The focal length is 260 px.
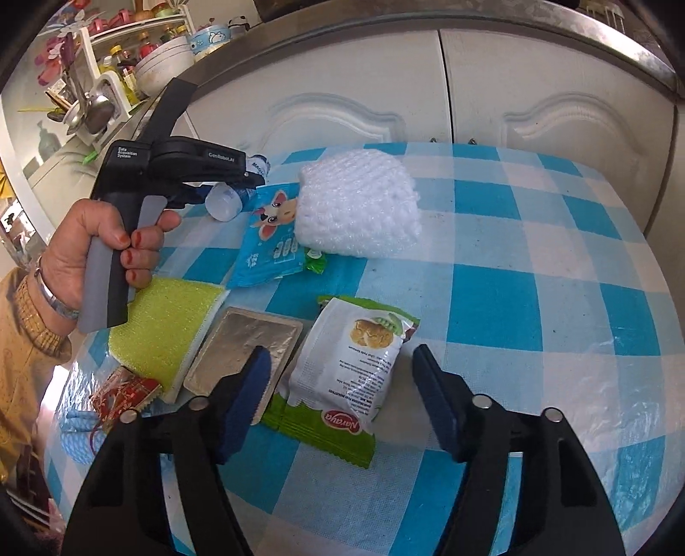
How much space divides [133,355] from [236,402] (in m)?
0.138

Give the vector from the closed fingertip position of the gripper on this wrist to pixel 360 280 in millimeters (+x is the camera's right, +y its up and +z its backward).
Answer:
(9, 38, -38)

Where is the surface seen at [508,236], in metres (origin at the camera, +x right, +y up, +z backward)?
(0.119, 0.034, -0.163)

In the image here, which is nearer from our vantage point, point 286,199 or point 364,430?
point 364,430

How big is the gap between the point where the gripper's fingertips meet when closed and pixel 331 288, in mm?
52

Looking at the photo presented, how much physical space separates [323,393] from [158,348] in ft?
0.401

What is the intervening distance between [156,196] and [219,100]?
266 mm

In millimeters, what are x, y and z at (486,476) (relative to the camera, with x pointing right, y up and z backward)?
(34, -46, -43)

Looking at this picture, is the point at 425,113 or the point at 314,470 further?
the point at 425,113

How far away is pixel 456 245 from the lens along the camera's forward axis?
0.551 ft

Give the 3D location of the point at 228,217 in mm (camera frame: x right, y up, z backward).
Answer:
(-125, 71, -261)

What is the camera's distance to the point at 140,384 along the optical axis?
121 millimetres

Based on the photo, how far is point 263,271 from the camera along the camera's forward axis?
0.176 meters

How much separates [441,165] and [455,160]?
0.076 ft

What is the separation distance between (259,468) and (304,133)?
38.9 cm

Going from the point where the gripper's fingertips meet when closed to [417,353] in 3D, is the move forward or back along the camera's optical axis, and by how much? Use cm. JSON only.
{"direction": "back", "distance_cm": 2.1}

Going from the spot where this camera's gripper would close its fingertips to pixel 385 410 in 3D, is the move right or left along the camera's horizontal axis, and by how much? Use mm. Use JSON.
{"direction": "right", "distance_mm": 18}

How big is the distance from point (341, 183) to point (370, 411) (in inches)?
4.57

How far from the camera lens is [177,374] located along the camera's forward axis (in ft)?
0.439

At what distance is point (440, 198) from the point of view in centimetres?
20.7

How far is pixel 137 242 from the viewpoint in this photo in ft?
0.490

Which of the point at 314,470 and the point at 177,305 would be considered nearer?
the point at 314,470

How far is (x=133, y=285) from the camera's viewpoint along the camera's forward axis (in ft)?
0.500

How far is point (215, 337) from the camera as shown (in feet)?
0.494

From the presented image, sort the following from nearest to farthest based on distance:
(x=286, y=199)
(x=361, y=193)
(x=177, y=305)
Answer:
(x=361, y=193) → (x=177, y=305) → (x=286, y=199)

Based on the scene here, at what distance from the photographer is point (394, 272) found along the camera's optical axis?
0.165 metres

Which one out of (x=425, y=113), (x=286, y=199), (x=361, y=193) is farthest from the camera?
(x=425, y=113)
